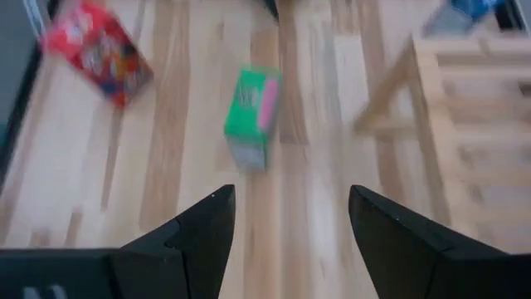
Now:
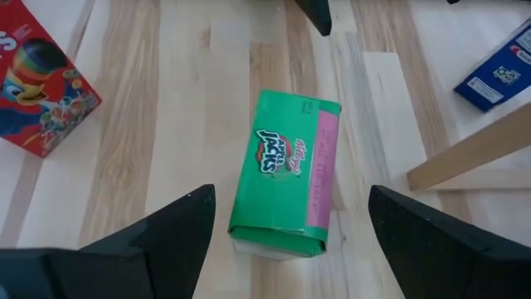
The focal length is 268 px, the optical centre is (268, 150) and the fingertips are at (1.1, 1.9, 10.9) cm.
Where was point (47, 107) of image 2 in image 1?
[127, 76]
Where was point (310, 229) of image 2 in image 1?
[259, 128]
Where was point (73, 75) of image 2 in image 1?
[140, 57]
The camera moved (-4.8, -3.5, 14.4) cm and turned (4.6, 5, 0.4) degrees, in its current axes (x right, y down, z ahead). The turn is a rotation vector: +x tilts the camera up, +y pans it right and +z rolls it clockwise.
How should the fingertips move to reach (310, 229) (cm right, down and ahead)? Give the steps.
In image 1: (259, 128)
Lens distortion: small
Corrected for the turn = (259, 128) rotated by (-4.6, -5, -0.4) degrees = (235, 150)
Shift in y = 150 − 229 = -79 px
Pixels from centre = 150 − 150 = 0 px
Depth = (focal length × move down − pixels from centre × move ahead) ÷ shift = (268 × (-3.5) − 0 × 14.4) ÷ (-79) = (-938 − 0) ÷ (-79) = -938 ÷ (-79) = 11.9 cm
Right of the camera = (x − centre x) × depth ÷ focal length = (310 − 268) × 11.9 ÷ 268 = 1.9 cm
Down from the camera = (y − centre y) × depth ÷ focal length = (229 − 150) × 11.9 ÷ 268 = 3.5 cm
From the fingertips = (right, down, depth) − fingertips = (1.9, 3.5, 11.9) − (1.1, 1.9, 10.9) = (0.8, 1.6, 1.0) cm
Would the fingertips close on that exact spot? no
